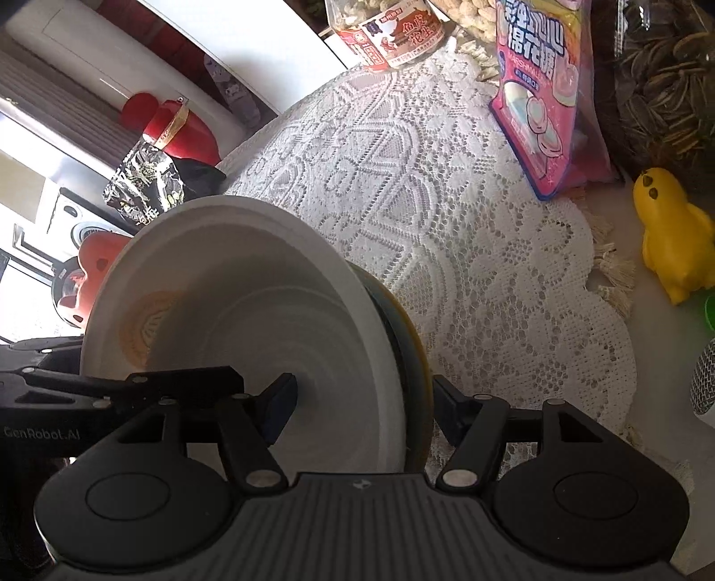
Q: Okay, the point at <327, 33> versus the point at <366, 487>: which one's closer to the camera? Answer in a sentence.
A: The closer one is the point at <366, 487>.
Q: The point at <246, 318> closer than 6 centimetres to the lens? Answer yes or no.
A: No
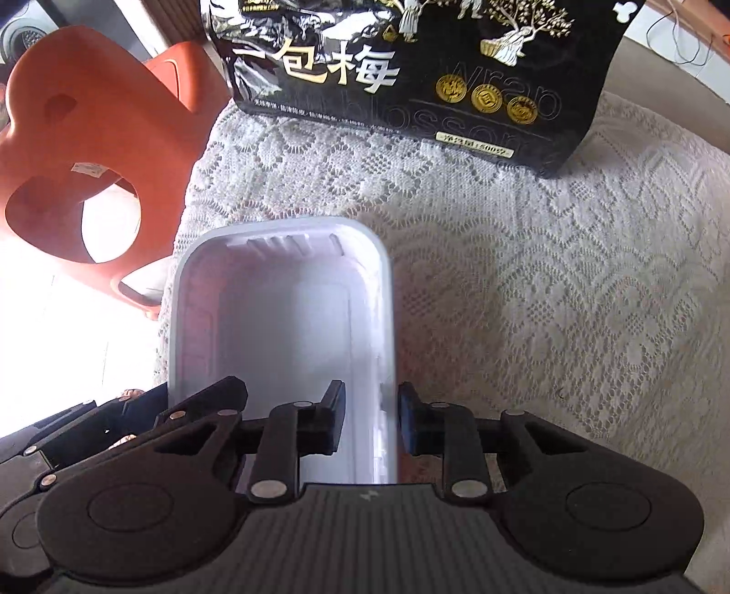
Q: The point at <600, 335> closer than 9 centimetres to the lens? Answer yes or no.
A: No
